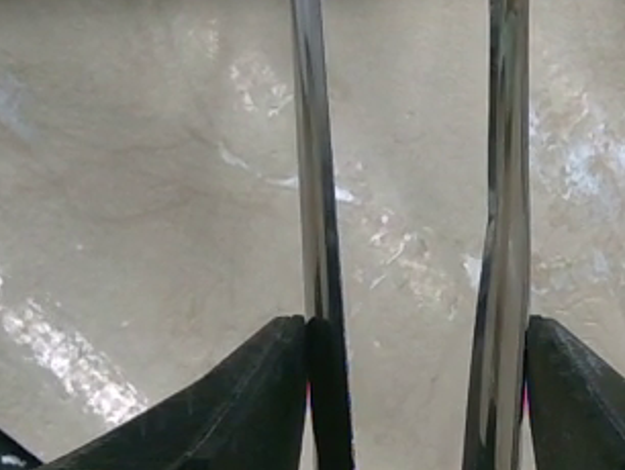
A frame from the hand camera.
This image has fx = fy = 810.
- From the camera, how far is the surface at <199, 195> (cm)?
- 25.0 cm.
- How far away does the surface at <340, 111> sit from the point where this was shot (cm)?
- 25.4 cm.
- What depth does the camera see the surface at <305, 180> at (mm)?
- 255 mm.
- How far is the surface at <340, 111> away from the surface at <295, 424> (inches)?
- 5.5 in.
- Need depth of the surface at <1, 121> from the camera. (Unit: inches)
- 9.2 in.
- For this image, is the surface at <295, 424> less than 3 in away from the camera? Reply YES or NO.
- NO.
